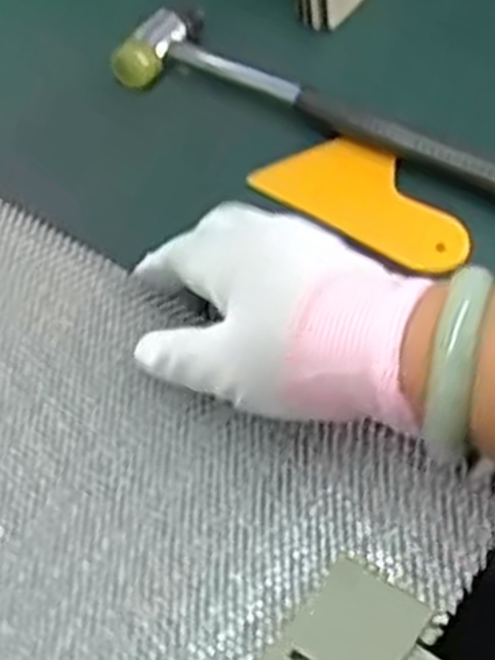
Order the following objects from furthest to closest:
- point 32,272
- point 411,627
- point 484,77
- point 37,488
point 484,77 > point 32,272 > point 37,488 > point 411,627

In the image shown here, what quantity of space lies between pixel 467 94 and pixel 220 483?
37.4 centimetres

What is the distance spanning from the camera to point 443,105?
2.333 ft

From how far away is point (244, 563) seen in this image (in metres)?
0.414

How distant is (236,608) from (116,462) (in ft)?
0.258

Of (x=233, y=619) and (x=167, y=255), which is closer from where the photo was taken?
(x=233, y=619)

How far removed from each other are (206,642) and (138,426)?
9.6cm

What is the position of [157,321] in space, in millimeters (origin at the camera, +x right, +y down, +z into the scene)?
(-40, -4, 474)

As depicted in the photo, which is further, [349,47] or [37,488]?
[349,47]

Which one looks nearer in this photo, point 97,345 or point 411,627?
point 411,627

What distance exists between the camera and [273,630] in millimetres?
396

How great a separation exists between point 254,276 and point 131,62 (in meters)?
0.199

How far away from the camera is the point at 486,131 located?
710 millimetres

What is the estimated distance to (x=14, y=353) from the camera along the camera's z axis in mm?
475

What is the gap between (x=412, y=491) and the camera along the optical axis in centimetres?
42.4

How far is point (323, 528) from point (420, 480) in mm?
42

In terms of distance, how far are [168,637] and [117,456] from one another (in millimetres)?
79

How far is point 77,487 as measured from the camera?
1.428 feet

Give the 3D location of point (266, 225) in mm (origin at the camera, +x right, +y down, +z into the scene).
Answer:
(8, -44, 454)

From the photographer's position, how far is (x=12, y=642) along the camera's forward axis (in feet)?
1.312

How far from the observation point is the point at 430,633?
0.389 metres

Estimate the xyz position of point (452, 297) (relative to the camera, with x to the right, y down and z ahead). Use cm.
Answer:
(7.5, -1.2, 39.5)

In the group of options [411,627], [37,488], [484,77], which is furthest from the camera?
[484,77]
